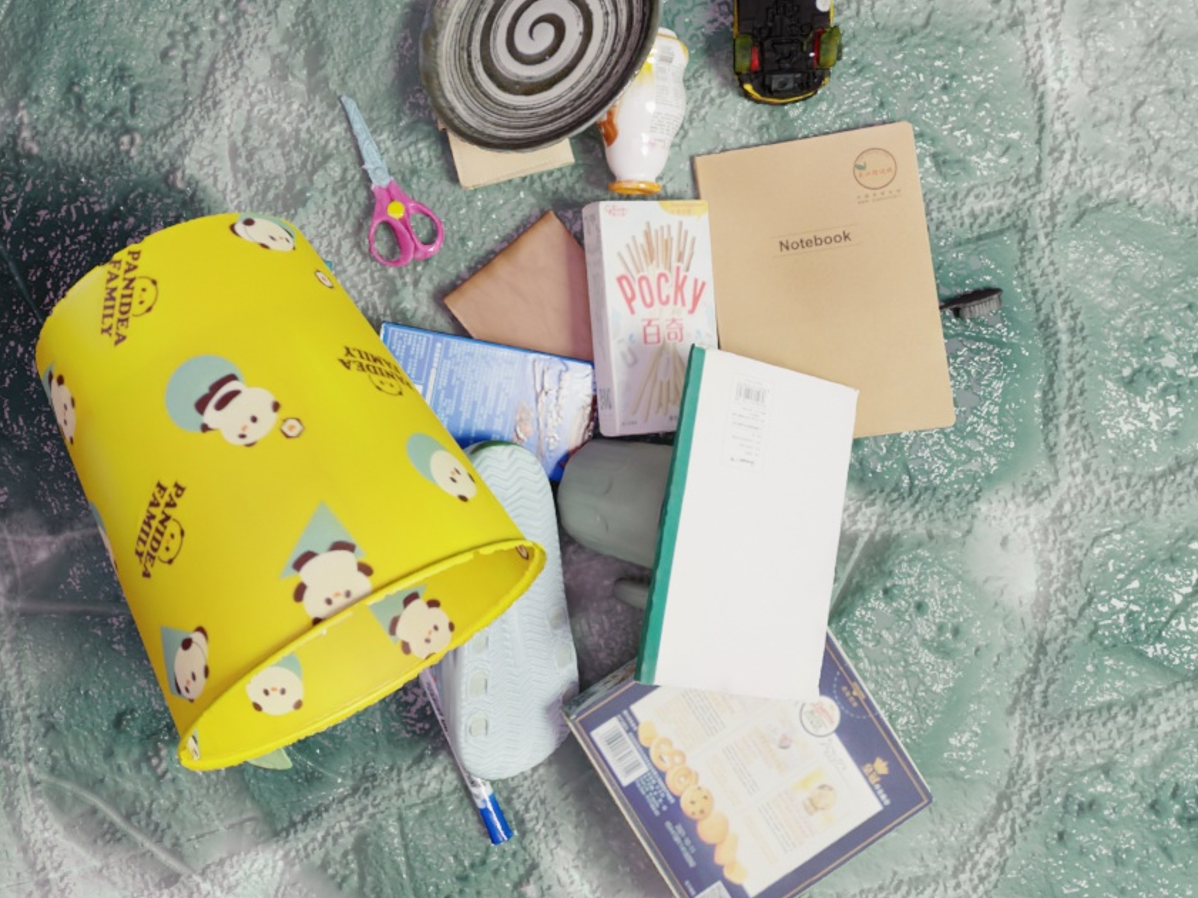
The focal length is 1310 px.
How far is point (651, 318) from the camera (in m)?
0.874
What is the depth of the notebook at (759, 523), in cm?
82.5
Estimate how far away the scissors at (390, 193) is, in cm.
93.4
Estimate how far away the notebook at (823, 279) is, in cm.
88.8
